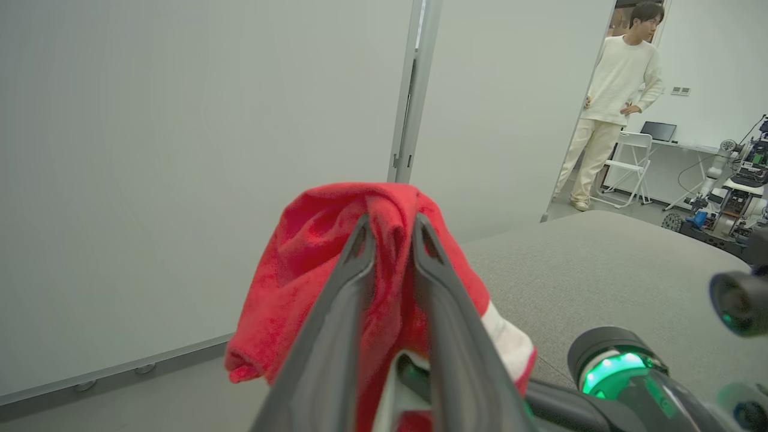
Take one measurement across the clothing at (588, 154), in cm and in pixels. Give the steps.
Real size ~ 72.4 cm
Edges: (572, 200), (601, 121)
Size in pixels = sqrt((601 - 572)**2 + (200 - 121)**2) = 84 px
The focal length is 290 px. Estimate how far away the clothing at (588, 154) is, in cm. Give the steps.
Depth = focal length * real size / size in pixels = 290 * 72.4 / 84 = 250.0 cm
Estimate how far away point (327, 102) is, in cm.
60.4
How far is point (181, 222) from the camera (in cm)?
51.9
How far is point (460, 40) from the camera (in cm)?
75.0
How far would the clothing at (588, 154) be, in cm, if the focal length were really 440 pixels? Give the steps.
Depth = focal length * real size / size in pixels = 440 * 72.4 / 84 = 379.2 cm
